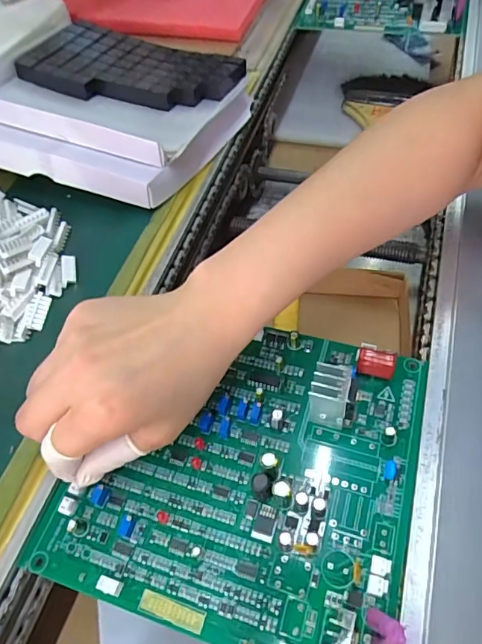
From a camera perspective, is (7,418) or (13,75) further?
(13,75)

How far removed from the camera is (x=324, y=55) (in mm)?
667

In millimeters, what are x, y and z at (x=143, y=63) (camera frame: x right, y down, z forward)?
(-95, -252, 466)

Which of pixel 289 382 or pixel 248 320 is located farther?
pixel 289 382

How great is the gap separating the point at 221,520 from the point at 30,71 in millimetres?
427

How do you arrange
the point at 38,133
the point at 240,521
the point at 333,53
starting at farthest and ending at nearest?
the point at 333,53, the point at 38,133, the point at 240,521

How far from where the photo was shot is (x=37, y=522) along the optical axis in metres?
0.264

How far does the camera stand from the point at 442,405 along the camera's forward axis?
273 millimetres

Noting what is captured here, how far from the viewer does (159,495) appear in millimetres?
265

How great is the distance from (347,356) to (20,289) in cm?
22.7

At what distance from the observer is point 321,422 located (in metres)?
0.279

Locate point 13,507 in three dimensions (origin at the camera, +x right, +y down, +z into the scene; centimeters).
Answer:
(-12.2, 10.0, 25.7)

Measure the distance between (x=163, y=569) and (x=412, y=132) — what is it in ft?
0.899

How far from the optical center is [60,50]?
0.462 metres

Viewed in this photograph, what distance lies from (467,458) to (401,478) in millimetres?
36

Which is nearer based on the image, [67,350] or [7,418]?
[67,350]

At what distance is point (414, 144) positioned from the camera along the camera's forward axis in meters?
0.272

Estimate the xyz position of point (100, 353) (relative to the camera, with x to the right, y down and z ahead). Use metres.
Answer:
(-0.066, 0.015, 0.223)

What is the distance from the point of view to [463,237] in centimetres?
34.4

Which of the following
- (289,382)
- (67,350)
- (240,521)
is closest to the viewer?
(67,350)

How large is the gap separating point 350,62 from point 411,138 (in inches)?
18.18

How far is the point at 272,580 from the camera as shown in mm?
237

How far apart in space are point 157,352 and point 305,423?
103 mm
